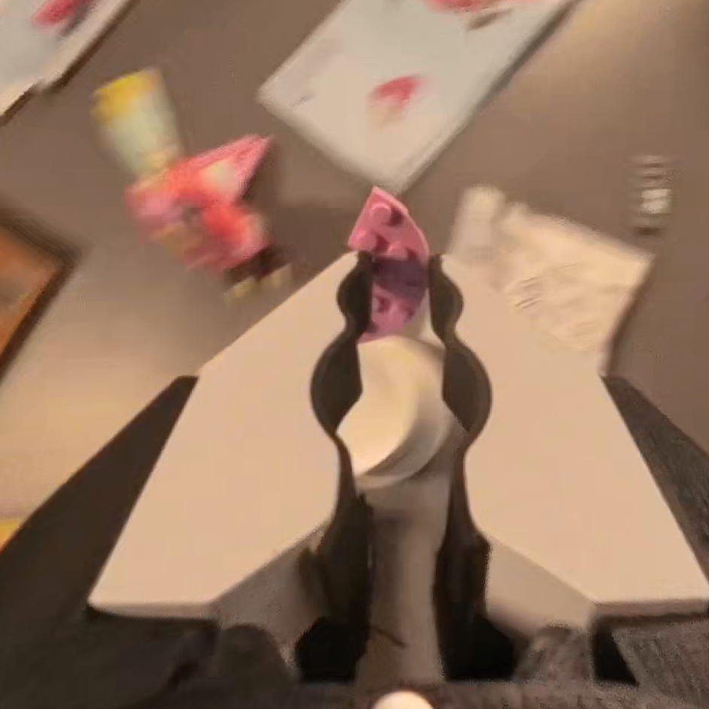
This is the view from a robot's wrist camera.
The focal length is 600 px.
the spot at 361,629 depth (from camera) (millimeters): 371
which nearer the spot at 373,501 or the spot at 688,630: spot at 688,630
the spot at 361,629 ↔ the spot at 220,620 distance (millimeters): 335
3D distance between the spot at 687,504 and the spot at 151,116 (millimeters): 289
